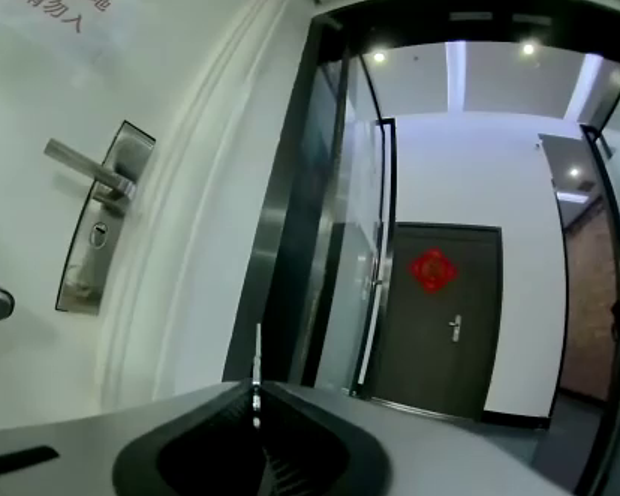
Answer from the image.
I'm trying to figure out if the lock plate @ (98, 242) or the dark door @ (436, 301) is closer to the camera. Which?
The lock plate.
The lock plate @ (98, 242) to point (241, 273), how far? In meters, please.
Estimated: 0.325m.
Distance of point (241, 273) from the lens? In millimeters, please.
That's 526mm.
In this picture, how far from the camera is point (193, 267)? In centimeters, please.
37.8cm.
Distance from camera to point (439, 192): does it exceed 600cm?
Nope.
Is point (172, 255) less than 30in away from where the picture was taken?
Yep.
